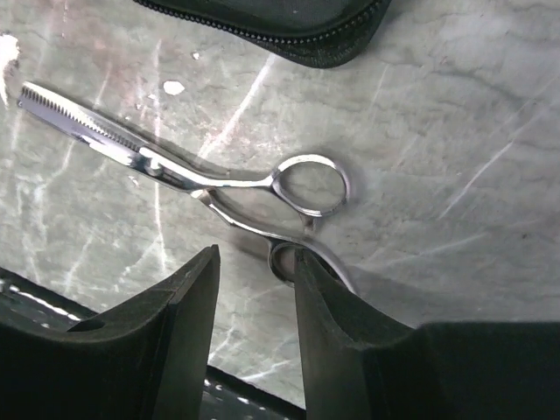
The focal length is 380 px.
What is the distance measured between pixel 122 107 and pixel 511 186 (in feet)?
0.468

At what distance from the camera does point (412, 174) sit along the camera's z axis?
12.7cm

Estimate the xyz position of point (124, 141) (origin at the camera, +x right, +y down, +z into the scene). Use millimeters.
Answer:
(-65, -28, 155)

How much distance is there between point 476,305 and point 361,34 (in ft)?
0.335

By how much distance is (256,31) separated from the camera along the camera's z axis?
0.363ft

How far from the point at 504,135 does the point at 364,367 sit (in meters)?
0.097

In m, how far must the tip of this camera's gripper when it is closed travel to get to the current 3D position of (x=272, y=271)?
0.015

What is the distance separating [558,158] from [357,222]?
0.208 ft

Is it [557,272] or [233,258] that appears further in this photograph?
[233,258]

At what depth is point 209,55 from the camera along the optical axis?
131 mm

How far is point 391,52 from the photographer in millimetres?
114

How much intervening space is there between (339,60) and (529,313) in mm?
109

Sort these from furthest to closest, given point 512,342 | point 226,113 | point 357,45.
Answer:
point 226,113 > point 357,45 > point 512,342

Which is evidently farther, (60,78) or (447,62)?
(60,78)

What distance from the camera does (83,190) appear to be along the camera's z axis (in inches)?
6.86

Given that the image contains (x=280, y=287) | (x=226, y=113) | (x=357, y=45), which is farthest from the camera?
(x=280, y=287)

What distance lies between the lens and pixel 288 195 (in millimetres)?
144

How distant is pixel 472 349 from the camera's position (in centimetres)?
3.2

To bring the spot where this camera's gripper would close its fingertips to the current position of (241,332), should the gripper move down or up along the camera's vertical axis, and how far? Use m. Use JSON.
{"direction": "down", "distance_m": 0.040}

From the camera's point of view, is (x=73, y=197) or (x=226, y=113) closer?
(x=226, y=113)

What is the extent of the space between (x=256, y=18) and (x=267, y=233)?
0.078 meters

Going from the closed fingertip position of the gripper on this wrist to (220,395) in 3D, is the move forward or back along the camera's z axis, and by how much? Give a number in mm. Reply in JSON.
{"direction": "forward", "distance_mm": 54}

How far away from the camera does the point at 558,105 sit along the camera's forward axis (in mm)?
107

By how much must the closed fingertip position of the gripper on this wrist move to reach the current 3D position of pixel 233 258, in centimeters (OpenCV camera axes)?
(-1.1, 0.3, 1.5)

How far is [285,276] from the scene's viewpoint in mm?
159

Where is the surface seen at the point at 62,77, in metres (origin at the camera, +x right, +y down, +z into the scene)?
(-0.090, -0.055, 0.153)

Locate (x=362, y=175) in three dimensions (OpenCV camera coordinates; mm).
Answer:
(28, -12, 132)
